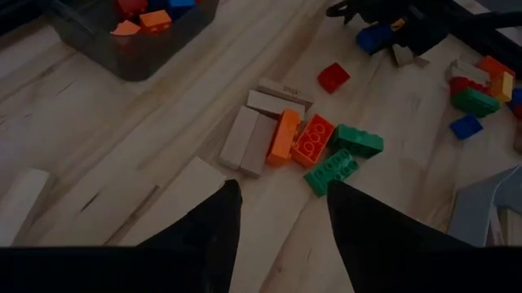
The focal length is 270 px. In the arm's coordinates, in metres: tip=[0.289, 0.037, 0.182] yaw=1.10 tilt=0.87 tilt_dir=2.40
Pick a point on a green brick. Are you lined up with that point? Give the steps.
Green brick: at (339, 165)
Going straight down, the gripper lands at: (218, 247)
Offset right in the picture ≈ 0.135 m
Offset up in the picture ≈ 0.097 m
Picture right, in the arm's axes = (cos(yaw), sin(yaw)) = (cos(1.10), sin(1.10)) = (0.454, 0.891)
Picture up, in the arm's axes = (-sin(yaw), cos(yaw)) = (-0.891, 0.454)
Move = offset right × picture right + offset up × picture up = 0.135 × (0.454, 0.891) + 0.097 × (-0.891, 0.454) = (-0.025, 0.164) m
Target = tip + move = (0.289, 0.037) + (-0.025, 0.164) = (0.264, 0.201) m
Length of the move = √((-0.025)² + 0.164²) = 0.166 m
Lined up (within 0.02 m)? 0.166 ≥ 0.02, so no
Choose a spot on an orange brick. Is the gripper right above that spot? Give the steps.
Orange brick: at (278, 157)
Going straight down, the gripper lands at: (218, 247)
Offset right in the picture ≈ 0.054 m
Offset up in the picture ≈ 0.094 m
Picture right, in the arm's axes = (cos(yaw), sin(yaw)) = (cos(1.10), sin(1.10)) = (0.454, 0.891)
Picture up, in the arm's axes = (-sin(yaw), cos(yaw)) = (-0.891, 0.454)
Move = offset right × picture right + offset up × picture up = 0.054 × (0.454, 0.891) + 0.094 × (-0.891, 0.454) = (-0.059, 0.091) m
Target = tip + move = (0.289, 0.037) + (-0.059, 0.091) = (0.230, 0.128) m
Length of the move = √((-0.059)² + 0.091²) = 0.108 m
Lined up (within 0.02 m)? 0.108 ≥ 0.02, so no
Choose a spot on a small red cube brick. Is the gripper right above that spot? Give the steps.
Small red cube brick: at (334, 76)
Going straight down, the gripper lands at: (218, 247)
Offset right in the picture ≈ 0.140 m
Offset up in the picture ≈ 0.230 m
Picture right, in the arm's axes = (cos(yaw), sin(yaw)) = (cos(1.10), sin(1.10)) = (0.454, 0.891)
Picture up, in the arm's axes = (-sin(yaw), cos(yaw)) = (-0.891, 0.454)
Move = offset right × picture right + offset up × picture up = 0.140 × (0.454, 0.891) + 0.230 × (-0.891, 0.454) = (-0.141, 0.229) m
Target = tip + move = (0.289, 0.037) + (-0.141, 0.229) = (0.148, 0.266) m
Length of the move = √((-0.141)² + 0.229²) = 0.269 m
Lined up (within 0.02 m)? 0.269 ≥ 0.02, so no
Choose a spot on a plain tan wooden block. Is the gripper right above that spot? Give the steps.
Plain tan wooden block: at (274, 89)
Going straight down, the gripper lands at: (218, 247)
Offset right in the picture ≈ 0.051 m
Offset up in the picture ≈ 0.190 m
Picture right, in the arm's axes = (cos(yaw), sin(yaw)) = (cos(1.10), sin(1.10)) = (0.454, 0.891)
Picture up, in the arm's axes = (-sin(yaw), cos(yaw)) = (-0.891, 0.454)
Move = offset right × picture right + offset up × picture up = 0.051 × (0.454, 0.891) + 0.190 × (-0.891, 0.454) = (-0.146, 0.132) m
Target = tip + move = (0.289, 0.037) + (-0.146, 0.132) = (0.143, 0.169) m
Length of the move = √((-0.146)² + 0.132²) = 0.197 m
Lined up (within 0.02 m)? 0.197 ≥ 0.02, so no
